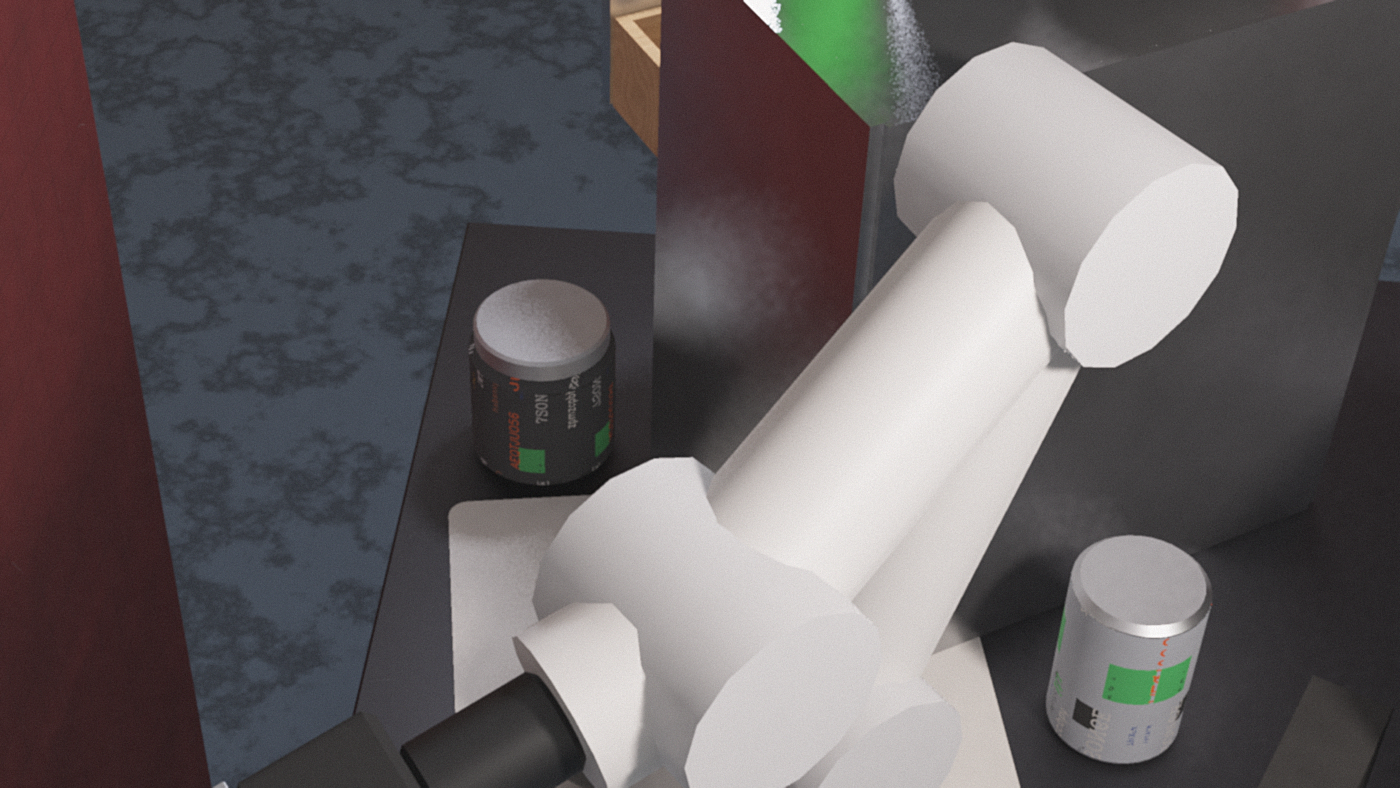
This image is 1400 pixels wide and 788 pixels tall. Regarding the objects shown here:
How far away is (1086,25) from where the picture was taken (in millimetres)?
1079

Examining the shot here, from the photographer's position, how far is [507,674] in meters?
1.267

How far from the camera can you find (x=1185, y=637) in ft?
3.836

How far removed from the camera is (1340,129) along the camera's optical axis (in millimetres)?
1170

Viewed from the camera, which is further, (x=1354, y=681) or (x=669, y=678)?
(x=1354, y=681)

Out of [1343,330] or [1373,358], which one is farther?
[1373,358]

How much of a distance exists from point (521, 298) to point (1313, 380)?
469 mm

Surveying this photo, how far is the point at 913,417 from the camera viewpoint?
91.5cm

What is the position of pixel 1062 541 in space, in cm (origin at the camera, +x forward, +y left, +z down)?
(128.1, -20.6, 8.4)

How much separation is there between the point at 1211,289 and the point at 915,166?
29.6 cm

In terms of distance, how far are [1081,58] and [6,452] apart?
2.434 ft

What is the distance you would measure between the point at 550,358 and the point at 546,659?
0.451 m

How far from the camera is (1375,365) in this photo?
4.908 ft

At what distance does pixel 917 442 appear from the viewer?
917 mm

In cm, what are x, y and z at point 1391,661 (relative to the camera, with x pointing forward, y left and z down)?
(129.7, -39.8, 15.4)

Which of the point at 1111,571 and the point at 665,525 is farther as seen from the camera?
the point at 1111,571

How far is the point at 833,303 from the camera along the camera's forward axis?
1094 mm

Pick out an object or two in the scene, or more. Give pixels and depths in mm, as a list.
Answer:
- can (1127, 648): 1169 mm
